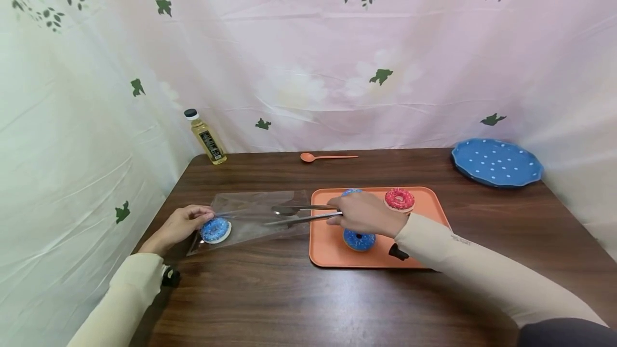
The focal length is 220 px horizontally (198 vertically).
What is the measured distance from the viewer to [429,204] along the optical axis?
51.6 centimetres

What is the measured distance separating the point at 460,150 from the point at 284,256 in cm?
58.4

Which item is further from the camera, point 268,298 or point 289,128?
point 289,128

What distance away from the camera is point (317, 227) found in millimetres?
521

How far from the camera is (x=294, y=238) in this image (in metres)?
0.500

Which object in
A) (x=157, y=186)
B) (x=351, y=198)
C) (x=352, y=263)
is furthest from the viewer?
(x=157, y=186)

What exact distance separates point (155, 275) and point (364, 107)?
2.005 ft

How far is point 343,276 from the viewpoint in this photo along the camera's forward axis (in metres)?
0.440

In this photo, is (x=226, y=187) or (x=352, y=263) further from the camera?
(x=226, y=187)

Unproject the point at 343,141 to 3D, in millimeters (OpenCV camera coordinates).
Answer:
(119, -109, 692)

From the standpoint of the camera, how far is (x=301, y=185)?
62.0 centimetres

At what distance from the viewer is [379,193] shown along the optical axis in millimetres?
542

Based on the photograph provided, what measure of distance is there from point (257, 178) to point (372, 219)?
0.393m

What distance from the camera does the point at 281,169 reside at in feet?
2.227

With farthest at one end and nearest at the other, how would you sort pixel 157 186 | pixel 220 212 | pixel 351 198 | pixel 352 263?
pixel 157 186
pixel 220 212
pixel 352 263
pixel 351 198

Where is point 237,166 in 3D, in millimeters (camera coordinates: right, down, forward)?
(-215, -23, 709)

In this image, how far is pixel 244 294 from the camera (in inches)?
17.33

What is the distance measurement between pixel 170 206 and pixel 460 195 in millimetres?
773

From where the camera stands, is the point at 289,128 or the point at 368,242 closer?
the point at 368,242

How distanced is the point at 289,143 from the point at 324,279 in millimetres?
445

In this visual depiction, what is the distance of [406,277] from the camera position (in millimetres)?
434

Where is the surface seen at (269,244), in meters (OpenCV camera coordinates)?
(-0.080, 0.178, 0.501)

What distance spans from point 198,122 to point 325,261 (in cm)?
51.8
